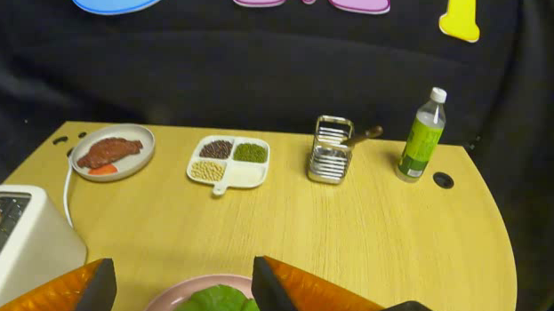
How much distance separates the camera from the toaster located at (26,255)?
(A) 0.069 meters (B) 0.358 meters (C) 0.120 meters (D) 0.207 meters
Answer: D
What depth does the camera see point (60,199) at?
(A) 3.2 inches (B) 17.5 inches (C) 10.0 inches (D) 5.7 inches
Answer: B
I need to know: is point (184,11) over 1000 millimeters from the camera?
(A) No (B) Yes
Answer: A
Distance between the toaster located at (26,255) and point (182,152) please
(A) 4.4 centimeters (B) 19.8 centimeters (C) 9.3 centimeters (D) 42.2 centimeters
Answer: D
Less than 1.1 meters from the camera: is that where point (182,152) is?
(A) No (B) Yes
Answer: B
